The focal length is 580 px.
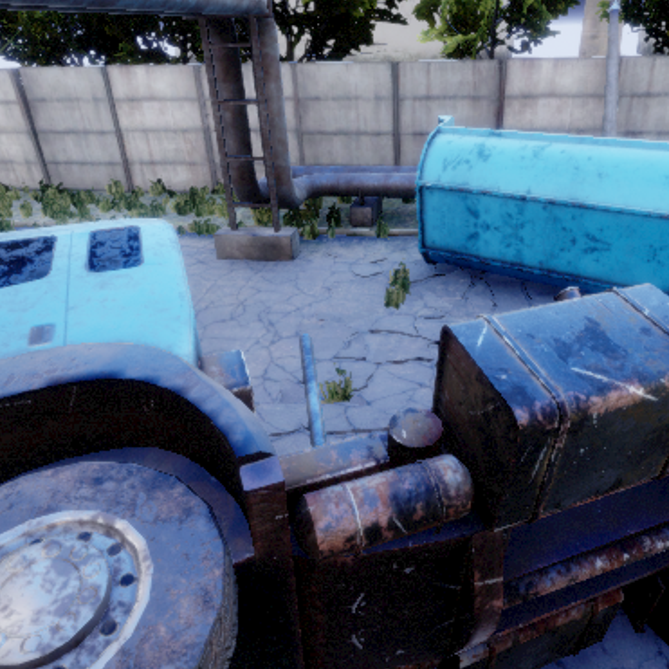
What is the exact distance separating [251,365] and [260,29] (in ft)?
22.5

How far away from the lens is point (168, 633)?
204 cm

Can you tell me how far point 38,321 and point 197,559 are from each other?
1.81m

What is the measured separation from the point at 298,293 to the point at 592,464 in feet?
28.9

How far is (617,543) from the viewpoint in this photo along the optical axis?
3.65m

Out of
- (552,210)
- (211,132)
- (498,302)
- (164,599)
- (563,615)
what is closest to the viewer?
(164,599)

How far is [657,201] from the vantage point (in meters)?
8.12

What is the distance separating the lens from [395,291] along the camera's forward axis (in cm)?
1030

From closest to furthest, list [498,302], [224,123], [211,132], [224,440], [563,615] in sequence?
[224,440] < [563,615] < [498,302] < [224,123] < [211,132]

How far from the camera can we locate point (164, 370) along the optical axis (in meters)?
2.91

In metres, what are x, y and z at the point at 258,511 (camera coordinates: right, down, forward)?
(-0.31, 0.75, 2.51)

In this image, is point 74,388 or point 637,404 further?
point 74,388

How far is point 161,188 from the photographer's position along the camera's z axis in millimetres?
18930

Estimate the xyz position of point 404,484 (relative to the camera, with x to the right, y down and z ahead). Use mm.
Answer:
(365, 748, 2888)

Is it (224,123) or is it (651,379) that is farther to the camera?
(224,123)

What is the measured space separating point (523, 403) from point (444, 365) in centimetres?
74

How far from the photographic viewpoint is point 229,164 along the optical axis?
12958 millimetres

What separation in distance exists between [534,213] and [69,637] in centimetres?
902

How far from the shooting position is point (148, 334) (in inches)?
127

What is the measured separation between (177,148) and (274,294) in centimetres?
934

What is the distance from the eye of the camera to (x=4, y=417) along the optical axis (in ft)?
9.48

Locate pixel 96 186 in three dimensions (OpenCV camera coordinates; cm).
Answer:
(-764, -485, 1961)

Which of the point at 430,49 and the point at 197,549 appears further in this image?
the point at 430,49
